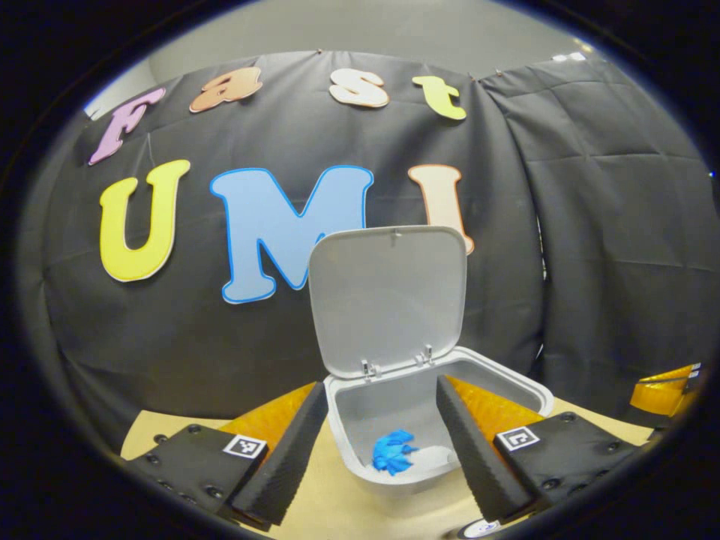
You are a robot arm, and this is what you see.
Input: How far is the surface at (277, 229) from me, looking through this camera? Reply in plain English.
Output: The surface at (277, 229) sits about 48.5 cm away.
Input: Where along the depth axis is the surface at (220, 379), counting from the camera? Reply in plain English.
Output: Somewhere near 43.3 cm.
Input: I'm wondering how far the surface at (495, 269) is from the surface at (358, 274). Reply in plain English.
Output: They're about 53.2 cm apart.
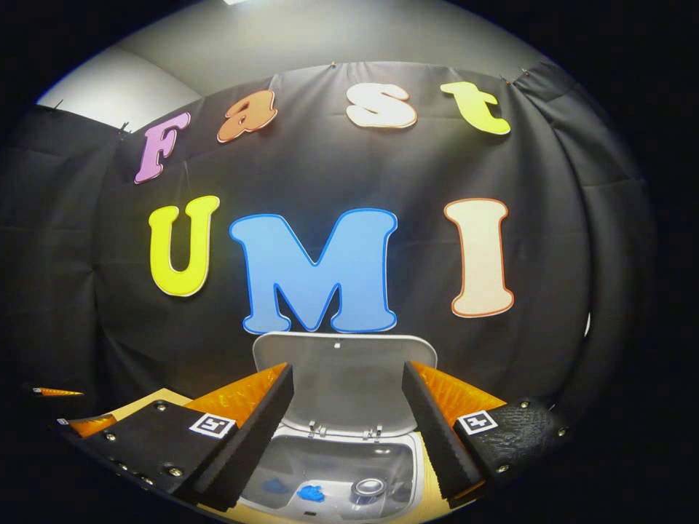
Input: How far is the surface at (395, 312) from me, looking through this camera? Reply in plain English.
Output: The surface at (395, 312) sits about 46.3 cm away.
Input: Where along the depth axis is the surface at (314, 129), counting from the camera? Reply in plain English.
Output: Somewhere near 50.2 cm.
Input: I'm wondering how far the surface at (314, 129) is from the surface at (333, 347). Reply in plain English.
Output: They're about 56.2 cm apart.
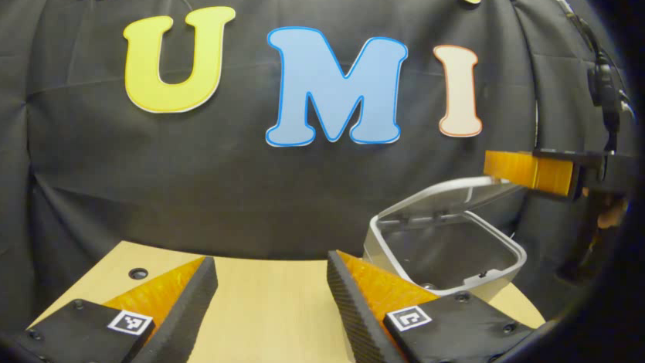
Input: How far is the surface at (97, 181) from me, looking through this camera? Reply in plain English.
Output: The surface at (97, 181) sits about 48.9 cm away.
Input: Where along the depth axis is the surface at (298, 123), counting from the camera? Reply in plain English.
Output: Somewhere near 55.5 cm.
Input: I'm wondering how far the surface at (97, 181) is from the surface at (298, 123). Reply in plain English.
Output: They're about 60.8 cm apart.
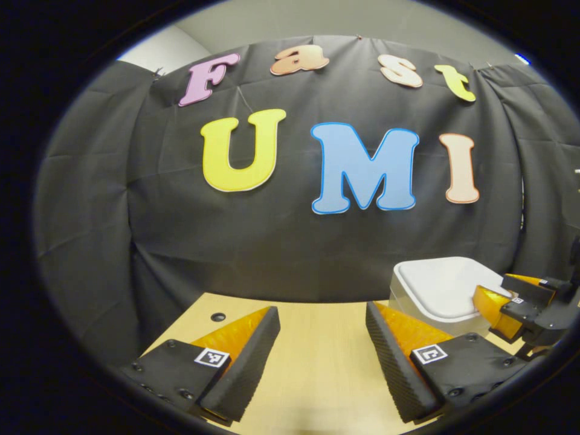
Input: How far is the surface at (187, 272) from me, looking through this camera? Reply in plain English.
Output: The surface at (187, 272) sits about 70.9 cm away.
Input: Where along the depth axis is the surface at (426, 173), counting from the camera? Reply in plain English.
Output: Somewhere near 52.0 cm.
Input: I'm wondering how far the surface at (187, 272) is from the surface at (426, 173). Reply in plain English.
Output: They're about 101.6 cm apart.
